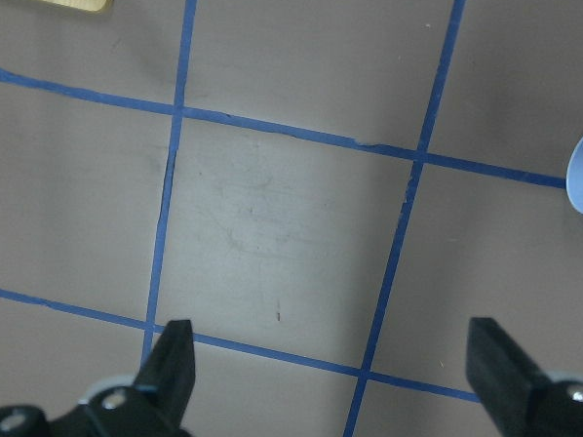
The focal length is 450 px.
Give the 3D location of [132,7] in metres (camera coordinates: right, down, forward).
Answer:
(-0.156, -0.207, 0.443)

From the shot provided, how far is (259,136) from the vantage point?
0.451 meters

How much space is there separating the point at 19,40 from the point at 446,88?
42.7 cm

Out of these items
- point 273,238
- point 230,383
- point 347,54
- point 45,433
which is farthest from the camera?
point 230,383

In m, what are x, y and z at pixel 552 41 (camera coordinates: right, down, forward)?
(0.239, -0.162, 0.414)

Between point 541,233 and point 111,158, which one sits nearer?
point 541,233

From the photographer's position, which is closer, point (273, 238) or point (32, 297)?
point (273, 238)

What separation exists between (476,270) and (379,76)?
8.41 inches

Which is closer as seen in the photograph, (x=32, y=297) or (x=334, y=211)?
(x=334, y=211)

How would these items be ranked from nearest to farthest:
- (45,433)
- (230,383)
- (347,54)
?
1. (45,433)
2. (347,54)
3. (230,383)

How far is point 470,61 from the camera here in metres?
0.423

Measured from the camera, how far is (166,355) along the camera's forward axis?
116 mm

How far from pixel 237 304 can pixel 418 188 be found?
223 millimetres

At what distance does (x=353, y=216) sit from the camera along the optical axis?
1.494 feet

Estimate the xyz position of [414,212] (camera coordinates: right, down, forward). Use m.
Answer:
(0.122, -0.006, 0.449)

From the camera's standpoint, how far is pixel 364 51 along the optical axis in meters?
0.430

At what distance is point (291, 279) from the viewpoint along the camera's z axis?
47.2 cm

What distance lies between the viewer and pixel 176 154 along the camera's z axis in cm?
46.2

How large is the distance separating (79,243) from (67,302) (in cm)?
7.1

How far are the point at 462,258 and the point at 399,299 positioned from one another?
0.249ft

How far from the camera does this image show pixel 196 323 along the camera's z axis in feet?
1.608

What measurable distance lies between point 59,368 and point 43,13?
381 millimetres

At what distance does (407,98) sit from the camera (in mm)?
433
